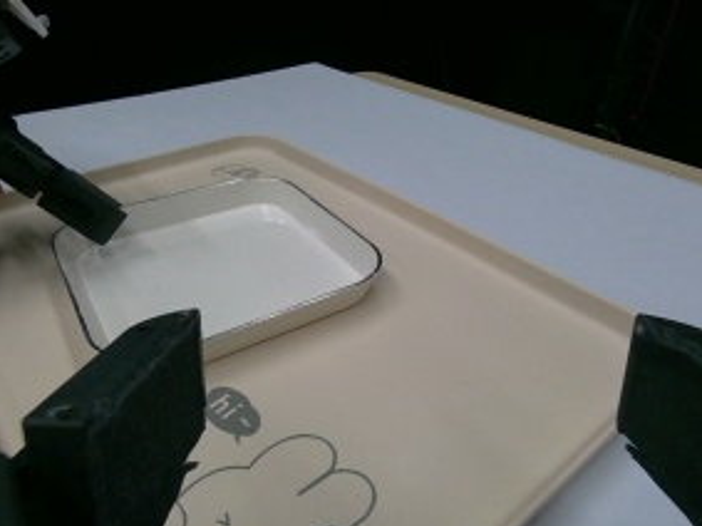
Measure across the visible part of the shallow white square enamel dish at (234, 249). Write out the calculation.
Actual size ≈ 15.7 cm
Opposite edges: (79, 314), (341, 220)
Size in the image = √((341 − 79)² + (314 − 220)²) = 278 px
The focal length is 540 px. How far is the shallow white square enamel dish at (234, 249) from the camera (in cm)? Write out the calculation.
Depth = focal length × actual size ÷ size in the image = 540 × 15.7 ÷ 278 = 30.5 cm
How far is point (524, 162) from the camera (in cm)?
45.5
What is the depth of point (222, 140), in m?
0.453
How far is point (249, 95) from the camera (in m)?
0.605
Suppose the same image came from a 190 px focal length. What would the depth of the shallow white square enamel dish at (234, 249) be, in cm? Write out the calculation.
Depth = focal length × actual size ÷ size in the image = 190 × 15.7 ÷ 278 = 10.7 cm
